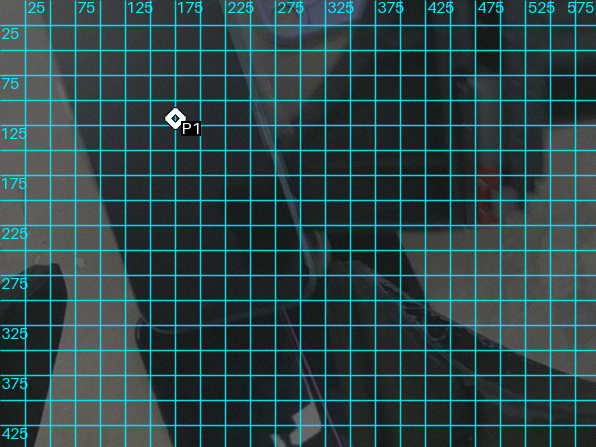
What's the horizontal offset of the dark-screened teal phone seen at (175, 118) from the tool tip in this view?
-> 1.1 centimetres left
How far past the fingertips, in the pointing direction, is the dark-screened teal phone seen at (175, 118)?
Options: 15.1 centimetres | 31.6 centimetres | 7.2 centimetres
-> 7.2 centimetres
